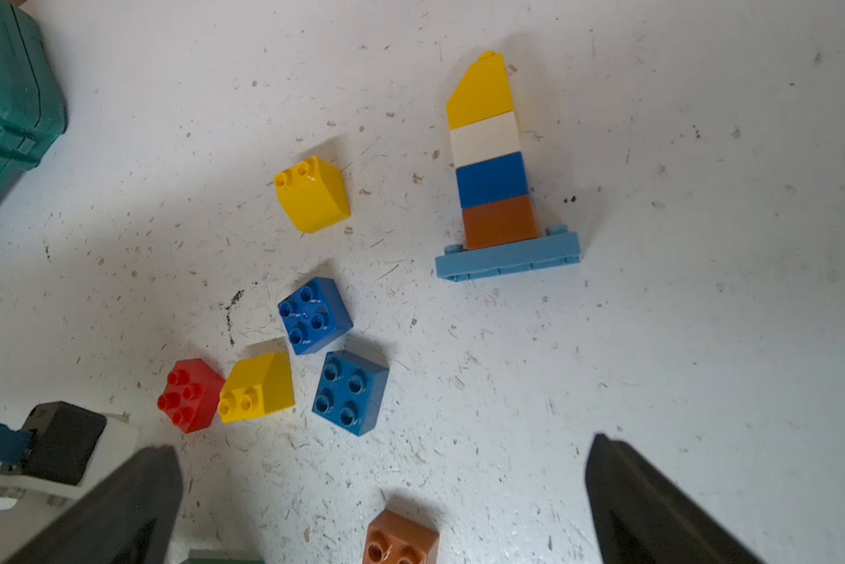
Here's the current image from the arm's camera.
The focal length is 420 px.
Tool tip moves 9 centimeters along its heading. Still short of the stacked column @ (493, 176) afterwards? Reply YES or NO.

YES

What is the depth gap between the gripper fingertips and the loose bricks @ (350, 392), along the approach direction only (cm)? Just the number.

10.4

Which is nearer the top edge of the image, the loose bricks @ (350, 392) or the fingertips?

the loose bricks @ (350, 392)

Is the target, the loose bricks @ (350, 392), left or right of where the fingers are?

left

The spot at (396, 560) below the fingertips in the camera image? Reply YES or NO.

YES

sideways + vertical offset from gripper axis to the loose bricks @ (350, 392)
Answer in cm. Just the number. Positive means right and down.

[-1.5, 8.4]

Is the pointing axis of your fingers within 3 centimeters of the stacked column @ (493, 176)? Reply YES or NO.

NO

